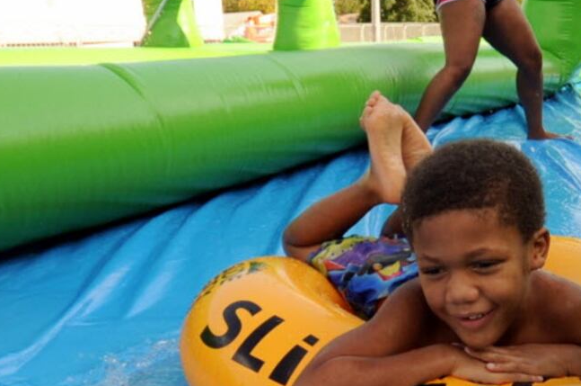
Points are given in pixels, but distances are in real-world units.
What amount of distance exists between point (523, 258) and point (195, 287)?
1.27 m

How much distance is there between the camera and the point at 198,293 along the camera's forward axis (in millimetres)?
2199

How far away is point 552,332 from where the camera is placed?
4.11ft

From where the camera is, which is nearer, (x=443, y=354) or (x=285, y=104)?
(x=443, y=354)

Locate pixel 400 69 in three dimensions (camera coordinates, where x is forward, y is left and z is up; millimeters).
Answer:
(4057, -631, 708)

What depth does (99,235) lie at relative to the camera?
263 cm

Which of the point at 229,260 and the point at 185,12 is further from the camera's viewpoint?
the point at 185,12

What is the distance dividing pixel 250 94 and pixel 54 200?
100 cm

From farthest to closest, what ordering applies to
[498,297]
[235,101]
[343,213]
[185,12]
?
[185,12] → [235,101] → [343,213] → [498,297]

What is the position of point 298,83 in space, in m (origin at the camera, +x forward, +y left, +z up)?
(3.32, -0.04, 0.51)

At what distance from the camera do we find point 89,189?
247cm

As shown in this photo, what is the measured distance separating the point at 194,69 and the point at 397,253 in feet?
5.28

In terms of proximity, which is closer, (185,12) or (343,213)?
(343,213)

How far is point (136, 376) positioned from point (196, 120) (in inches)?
51.6

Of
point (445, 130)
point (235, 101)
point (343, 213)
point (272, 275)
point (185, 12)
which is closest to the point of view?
point (272, 275)

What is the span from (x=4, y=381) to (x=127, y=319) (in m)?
0.38

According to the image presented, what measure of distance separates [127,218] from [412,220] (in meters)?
1.78

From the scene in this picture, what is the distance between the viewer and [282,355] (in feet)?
4.50

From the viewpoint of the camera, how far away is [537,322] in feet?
4.13

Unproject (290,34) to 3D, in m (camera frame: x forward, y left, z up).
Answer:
(5.38, -0.01, 1.19)

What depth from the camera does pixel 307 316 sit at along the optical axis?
147cm

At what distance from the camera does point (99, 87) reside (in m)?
2.62

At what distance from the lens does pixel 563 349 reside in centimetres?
122
